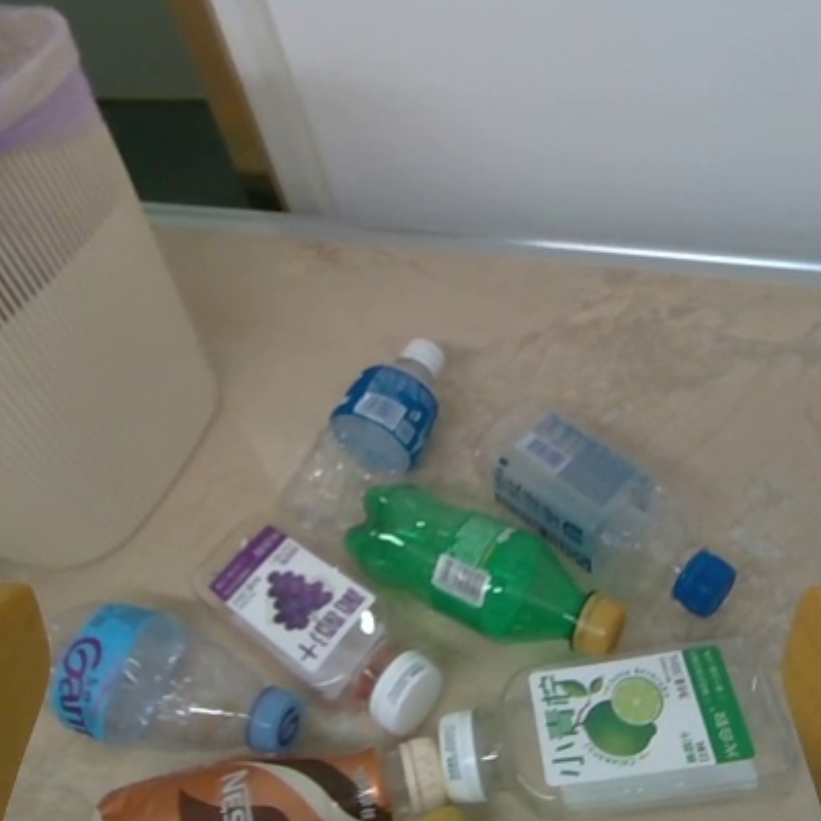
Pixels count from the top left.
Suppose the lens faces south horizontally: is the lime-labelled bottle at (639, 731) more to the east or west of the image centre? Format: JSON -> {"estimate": "west"}
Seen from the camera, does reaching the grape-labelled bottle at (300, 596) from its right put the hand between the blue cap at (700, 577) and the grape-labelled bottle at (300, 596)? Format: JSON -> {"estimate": "yes"}
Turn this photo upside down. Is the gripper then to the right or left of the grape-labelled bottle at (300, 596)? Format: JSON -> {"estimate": "left"}
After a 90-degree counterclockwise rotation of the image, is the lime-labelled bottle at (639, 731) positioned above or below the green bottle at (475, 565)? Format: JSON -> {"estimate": "above"}
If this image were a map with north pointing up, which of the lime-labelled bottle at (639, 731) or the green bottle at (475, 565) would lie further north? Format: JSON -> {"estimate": "the green bottle"}
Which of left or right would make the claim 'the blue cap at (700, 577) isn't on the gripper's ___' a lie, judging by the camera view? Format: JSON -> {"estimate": "right"}
